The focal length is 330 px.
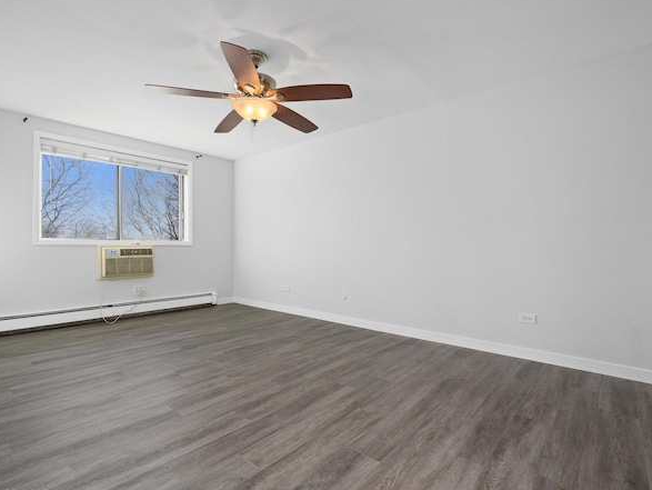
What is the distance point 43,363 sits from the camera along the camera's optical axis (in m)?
2.82

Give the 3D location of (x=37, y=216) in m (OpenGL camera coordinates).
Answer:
(-3.62, 0.36, -4.01)

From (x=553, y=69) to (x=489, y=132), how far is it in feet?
2.26

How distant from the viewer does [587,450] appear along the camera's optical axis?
68.6 inches

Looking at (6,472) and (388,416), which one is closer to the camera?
(6,472)

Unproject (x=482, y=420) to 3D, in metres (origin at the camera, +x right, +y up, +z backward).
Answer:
(0.95, -1.07, -2.03)

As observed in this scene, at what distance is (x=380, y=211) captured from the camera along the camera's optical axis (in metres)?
4.20

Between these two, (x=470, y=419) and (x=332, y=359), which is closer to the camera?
(x=470, y=419)

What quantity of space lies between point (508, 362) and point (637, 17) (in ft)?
9.08

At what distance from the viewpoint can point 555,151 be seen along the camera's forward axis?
3043mm

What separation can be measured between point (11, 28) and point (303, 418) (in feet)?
11.2

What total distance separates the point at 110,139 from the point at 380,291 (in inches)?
170

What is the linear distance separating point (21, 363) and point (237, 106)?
2.93 metres

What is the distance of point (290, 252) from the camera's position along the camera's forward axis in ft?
17.1

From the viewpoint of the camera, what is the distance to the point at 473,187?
11.5 feet

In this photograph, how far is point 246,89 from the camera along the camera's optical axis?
2569 mm

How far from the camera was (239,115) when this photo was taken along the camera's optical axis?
287 centimetres

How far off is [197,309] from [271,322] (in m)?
1.69

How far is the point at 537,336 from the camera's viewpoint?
3.10 metres

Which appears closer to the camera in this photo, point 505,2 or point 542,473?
point 542,473

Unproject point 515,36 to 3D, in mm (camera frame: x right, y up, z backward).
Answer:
(1427, 1571, -2557)

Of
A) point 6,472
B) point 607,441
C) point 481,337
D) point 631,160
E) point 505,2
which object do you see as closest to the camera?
point 6,472

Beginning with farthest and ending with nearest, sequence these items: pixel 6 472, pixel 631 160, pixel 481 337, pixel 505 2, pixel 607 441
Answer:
pixel 481 337
pixel 631 160
pixel 505 2
pixel 607 441
pixel 6 472
